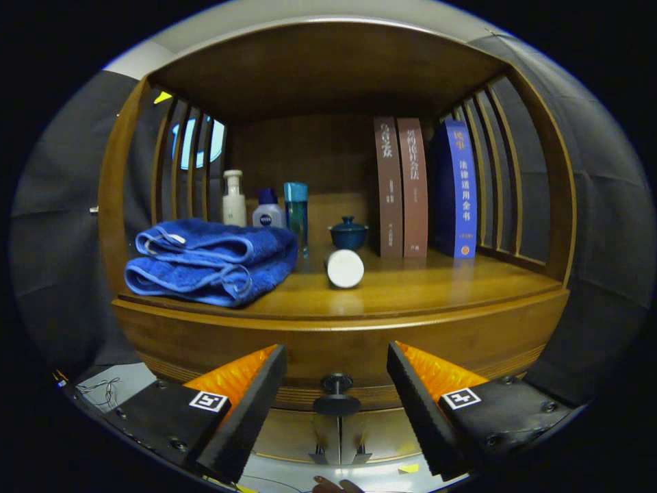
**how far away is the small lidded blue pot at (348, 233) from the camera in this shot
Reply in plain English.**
From where the picture was taken, the small lidded blue pot at (348, 233) is about 0.384 meters away.

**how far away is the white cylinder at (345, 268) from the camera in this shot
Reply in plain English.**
From where the picture was taken, the white cylinder at (345, 268) is about 0.212 meters away.

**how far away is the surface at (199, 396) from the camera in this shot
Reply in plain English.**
From where the picture was taken, the surface at (199, 396) is about 0.060 meters away.

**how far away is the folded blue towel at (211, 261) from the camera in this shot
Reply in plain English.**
From where the picture was taken, the folded blue towel at (211, 261) is about 0.182 meters away.

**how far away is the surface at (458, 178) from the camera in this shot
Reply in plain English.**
From where the picture was taken, the surface at (458, 178) is about 0.292 meters away.

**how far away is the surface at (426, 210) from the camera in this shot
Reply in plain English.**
From where the picture was taken, the surface at (426, 210) is about 0.320 meters away.

